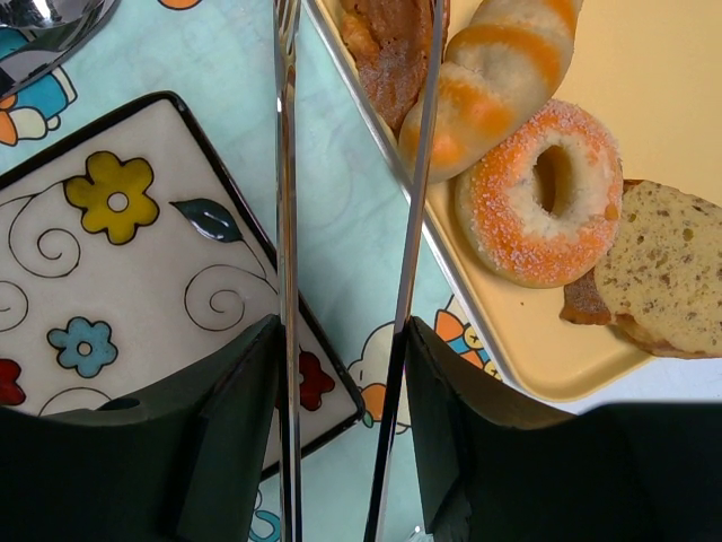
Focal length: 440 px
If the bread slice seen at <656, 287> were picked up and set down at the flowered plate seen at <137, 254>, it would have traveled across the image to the left.
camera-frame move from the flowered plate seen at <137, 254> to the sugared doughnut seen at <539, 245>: 8.4 inches to the right, 0.1 inches up and 1.0 inches back
